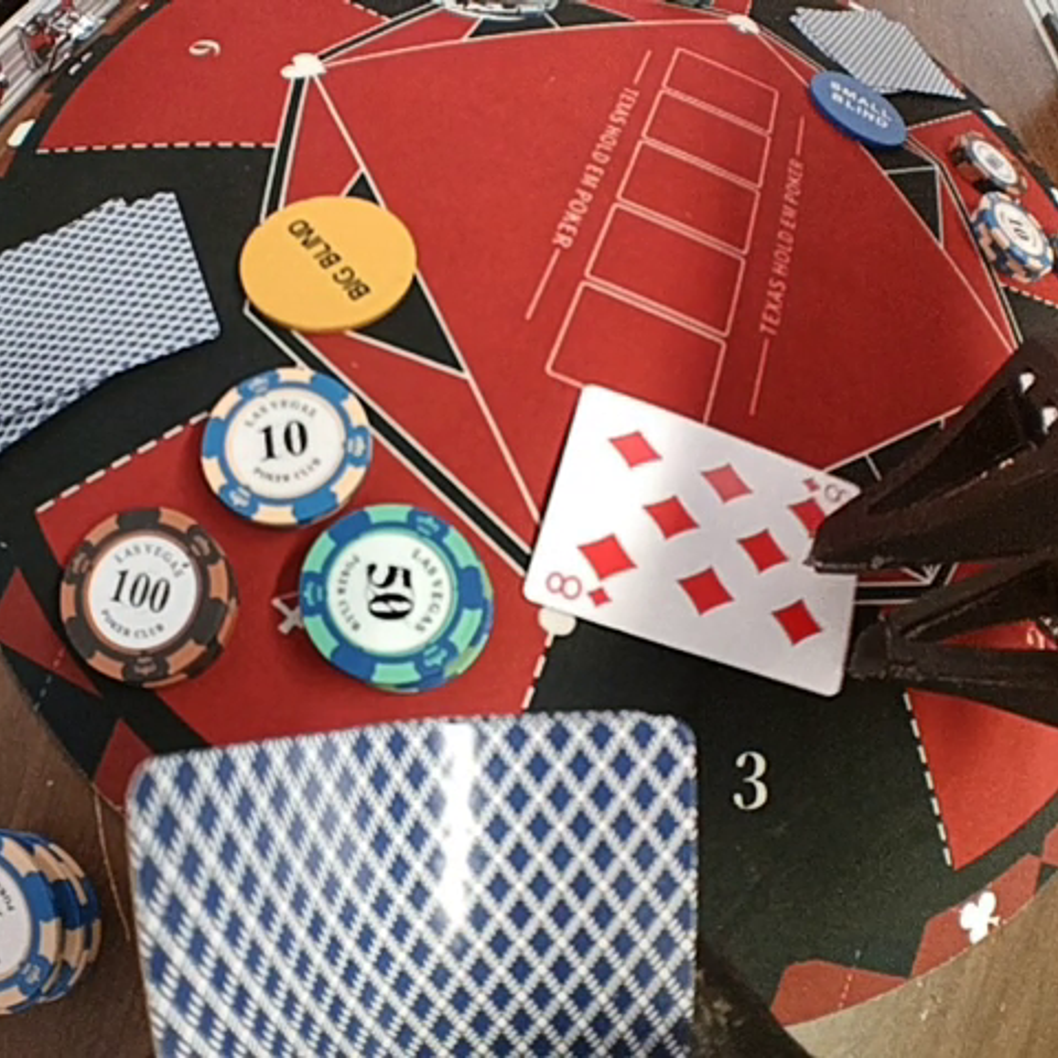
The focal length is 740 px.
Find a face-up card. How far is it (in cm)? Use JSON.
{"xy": [677, 534], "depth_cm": 18.0}
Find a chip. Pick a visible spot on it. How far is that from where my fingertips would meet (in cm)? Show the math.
Where the fingertips would meet: pixel (482, 935), depth ≈ 9.3 cm
Chip: pixel (285, 450), depth ≈ 16.5 cm
Ahead = object depth - fingertip depth = 16.5 - 9.3 = 7.2 cm
Right of the fingertips ≈ -4.5 cm
Down from the fingertips ≈ -7.6 cm
Total distance = √(ahead² + right² + down²) = √(7.2² + (-4.5)² + (-7.6)²) = 11.4 cm
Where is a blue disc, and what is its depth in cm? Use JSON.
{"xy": [847, 100], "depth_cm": 25.2}
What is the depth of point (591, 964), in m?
0.063
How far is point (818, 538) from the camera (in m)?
0.163
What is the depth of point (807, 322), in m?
0.209
